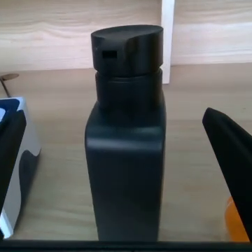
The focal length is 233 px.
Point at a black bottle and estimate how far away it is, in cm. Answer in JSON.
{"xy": [126, 140], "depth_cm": 9.5}
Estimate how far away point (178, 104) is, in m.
0.34
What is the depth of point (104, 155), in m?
0.10
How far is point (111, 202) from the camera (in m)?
0.11
